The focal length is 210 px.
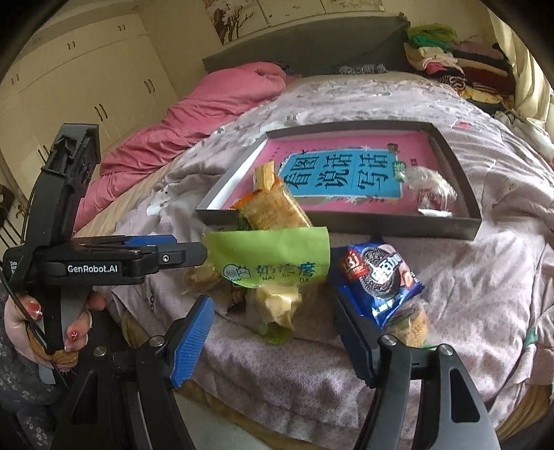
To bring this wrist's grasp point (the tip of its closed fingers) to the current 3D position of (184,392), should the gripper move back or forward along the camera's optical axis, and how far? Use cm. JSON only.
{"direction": "forward", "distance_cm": 3.8}

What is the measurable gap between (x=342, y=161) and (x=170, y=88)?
3.030 meters

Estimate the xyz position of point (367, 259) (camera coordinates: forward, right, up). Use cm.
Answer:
(13.0, 6.1, -1.1)

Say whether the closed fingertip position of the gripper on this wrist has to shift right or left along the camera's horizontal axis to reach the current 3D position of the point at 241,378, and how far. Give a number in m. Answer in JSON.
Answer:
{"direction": "left", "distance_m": 0.024}

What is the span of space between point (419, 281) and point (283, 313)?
4.25 inches

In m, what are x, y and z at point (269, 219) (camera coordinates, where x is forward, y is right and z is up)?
(0.157, -0.004, 0.017)

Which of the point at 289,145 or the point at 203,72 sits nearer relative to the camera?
the point at 289,145

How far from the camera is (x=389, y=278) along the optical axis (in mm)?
122

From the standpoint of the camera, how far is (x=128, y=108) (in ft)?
5.438

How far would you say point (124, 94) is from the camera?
1.535 meters

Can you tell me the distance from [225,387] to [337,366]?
3.57 inches

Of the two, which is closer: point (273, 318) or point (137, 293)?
point (273, 318)

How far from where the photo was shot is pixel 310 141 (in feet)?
1.108

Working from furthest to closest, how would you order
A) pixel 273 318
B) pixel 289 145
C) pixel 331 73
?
pixel 331 73 → pixel 289 145 → pixel 273 318

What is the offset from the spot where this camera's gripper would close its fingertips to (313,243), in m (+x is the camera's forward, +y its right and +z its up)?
(0.003, 0.023, 0.036)

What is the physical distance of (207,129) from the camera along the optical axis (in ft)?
2.224

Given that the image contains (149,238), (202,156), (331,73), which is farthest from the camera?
(331,73)

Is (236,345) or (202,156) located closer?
(236,345)

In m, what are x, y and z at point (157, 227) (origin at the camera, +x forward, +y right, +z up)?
(0.274, -0.169, 0.021)

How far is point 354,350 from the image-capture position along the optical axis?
7.8 centimetres

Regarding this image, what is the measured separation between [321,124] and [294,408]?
0.382m

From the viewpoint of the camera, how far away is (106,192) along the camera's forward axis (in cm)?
60.8

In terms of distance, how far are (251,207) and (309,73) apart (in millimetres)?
2032

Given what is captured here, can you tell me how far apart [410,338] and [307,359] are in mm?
69

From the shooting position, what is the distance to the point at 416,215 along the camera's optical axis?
0.441ft

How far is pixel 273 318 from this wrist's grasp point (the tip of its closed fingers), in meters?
0.014

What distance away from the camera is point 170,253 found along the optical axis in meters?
0.141
